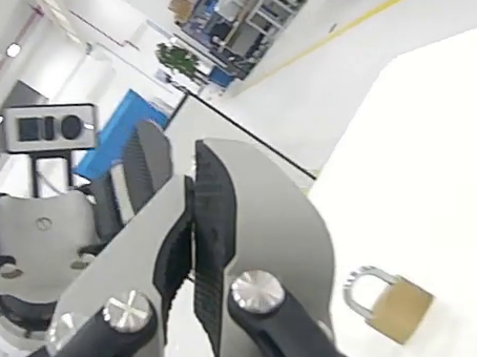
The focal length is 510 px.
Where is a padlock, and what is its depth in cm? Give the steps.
Position in the image: (390, 306)
Edge pixels: (369, 326), (399, 275)
Apparent size = sqrt((399 - 369)**2 + (326 - 275)**2) = 59 px
True size ~ 4.3 cm
Depth = focal length * true size / apparent size = 510 * 4.3 / 59 = 37.2 cm
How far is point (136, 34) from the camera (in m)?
6.724
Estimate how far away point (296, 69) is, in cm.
483.5
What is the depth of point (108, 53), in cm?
680.0
